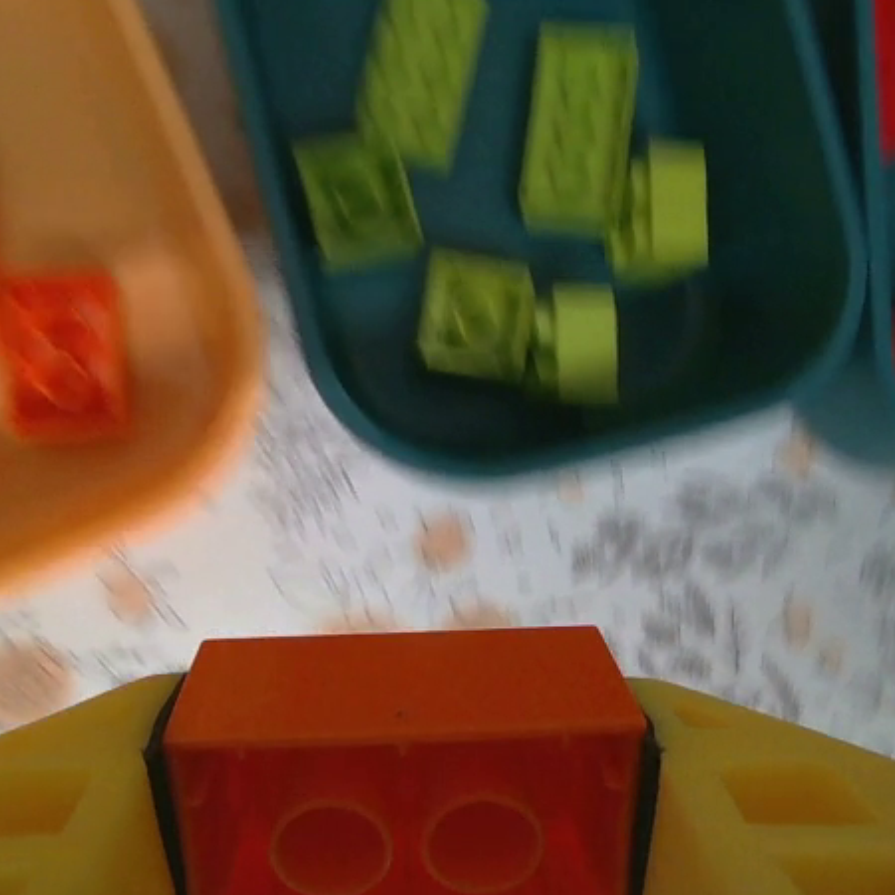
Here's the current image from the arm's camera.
Q1. Need to know how long the orange brick at pixel (60, 317) is before moving on. [m] Format: JSON
A1. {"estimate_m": 0.051}

Q2. In this image, is the orange brick at pixel (60, 317) narrower than 0.08 meters? Format: JSON
A2. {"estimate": true}

Q3. Tell me how far into the scene the light green brick at pixel (428, 32) sits, measured from the camera. [m] Format: JSON
A3. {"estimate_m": 0.261}

